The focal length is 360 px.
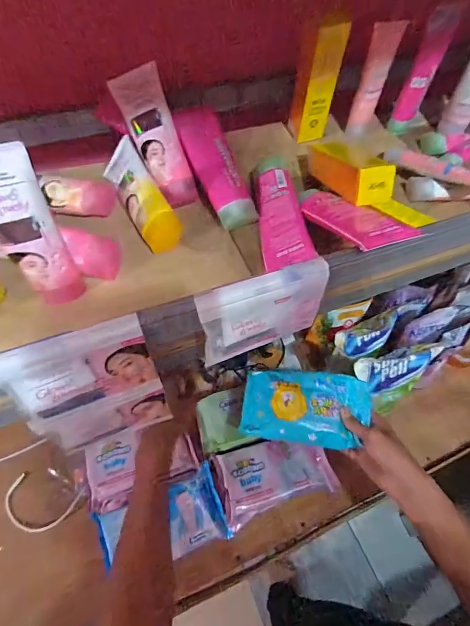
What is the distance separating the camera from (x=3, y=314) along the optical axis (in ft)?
1.187

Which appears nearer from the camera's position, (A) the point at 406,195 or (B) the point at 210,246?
(B) the point at 210,246

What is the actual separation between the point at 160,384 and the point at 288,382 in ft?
0.867

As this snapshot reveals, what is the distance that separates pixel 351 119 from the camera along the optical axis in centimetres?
51.2

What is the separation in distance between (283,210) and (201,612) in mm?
1318

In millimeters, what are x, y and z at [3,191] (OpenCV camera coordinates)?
(-168, -88, 268)

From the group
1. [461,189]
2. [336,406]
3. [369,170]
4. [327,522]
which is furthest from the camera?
[327,522]

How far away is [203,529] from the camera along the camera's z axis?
0.536m

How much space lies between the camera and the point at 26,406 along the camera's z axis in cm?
27.3

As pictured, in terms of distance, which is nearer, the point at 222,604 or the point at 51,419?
the point at 51,419

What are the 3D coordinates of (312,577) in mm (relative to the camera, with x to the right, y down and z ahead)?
(266, 903, 1233)

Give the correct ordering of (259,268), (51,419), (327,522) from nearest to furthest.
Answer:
(51,419) → (259,268) → (327,522)

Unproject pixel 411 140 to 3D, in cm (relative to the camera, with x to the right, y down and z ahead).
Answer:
(25.4, -24.9, 51.9)

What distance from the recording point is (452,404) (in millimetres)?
745

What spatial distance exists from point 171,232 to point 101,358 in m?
0.174

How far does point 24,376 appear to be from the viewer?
0.851 feet

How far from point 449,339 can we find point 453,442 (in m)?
0.247

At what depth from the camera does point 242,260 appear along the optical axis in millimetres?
401

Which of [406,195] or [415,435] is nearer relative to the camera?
[406,195]

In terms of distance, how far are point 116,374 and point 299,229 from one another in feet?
0.771

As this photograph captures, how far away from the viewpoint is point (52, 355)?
0.262 m

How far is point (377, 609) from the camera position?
1158mm

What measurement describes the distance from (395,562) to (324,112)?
53.85 inches
